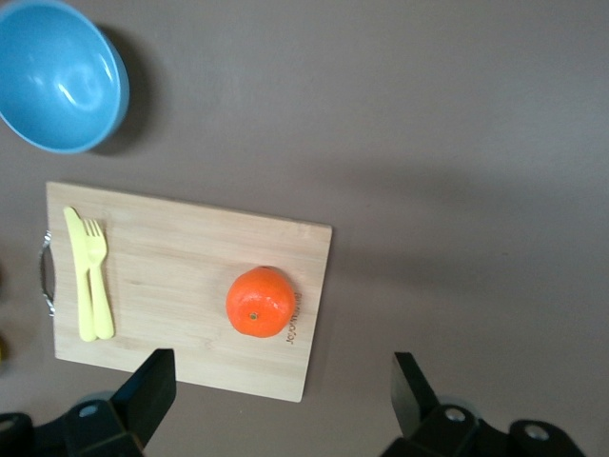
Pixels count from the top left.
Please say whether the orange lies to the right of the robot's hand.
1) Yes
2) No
2)
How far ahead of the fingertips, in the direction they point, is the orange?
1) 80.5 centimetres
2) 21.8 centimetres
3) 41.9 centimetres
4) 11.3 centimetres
2)
